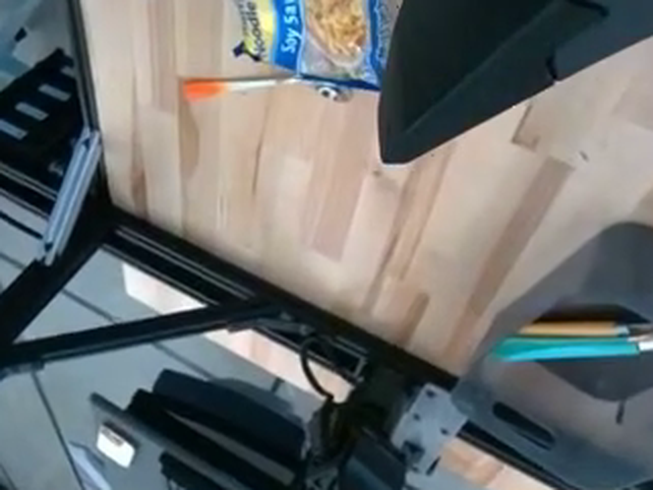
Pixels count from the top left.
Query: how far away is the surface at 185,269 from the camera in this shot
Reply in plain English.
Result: The range from the camera to the surface at 185,269 is 73.7 cm.
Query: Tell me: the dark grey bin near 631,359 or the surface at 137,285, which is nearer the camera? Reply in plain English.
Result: Between the surface at 137,285 and the dark grey bin near 631,359, the nearer to the camera turns out to be the dark grey bin near 631,359.
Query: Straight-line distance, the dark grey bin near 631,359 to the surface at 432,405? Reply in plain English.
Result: A string stretched from the dark grey bin near 631,359 to the surface at 432,405 would measure 20.0 cm.
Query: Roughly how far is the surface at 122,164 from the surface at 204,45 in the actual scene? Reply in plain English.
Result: The straight-line distance between the surface at 122,164 and the surface at 204,45 is 21.0 cm.
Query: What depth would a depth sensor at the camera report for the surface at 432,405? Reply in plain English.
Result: The distance between the camera and the surface at 432,405 comes out to 67.7 cm.
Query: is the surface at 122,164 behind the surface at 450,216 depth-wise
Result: yes
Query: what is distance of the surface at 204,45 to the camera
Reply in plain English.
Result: The camera is separated from the surface at 204,45 by 51.1 cm.
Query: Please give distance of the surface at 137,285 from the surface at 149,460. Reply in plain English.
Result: Between the surface at 137,285 and the surface at 149,460, the distance is 44.6 cm.
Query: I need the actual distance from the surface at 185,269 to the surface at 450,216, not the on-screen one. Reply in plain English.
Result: A straight line from the surface at 185,269 to the surface at 450,216 would be 33.3 cm long.
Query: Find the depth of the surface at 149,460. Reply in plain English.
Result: The depth at the surface at 149,460 is 112.7 cm.
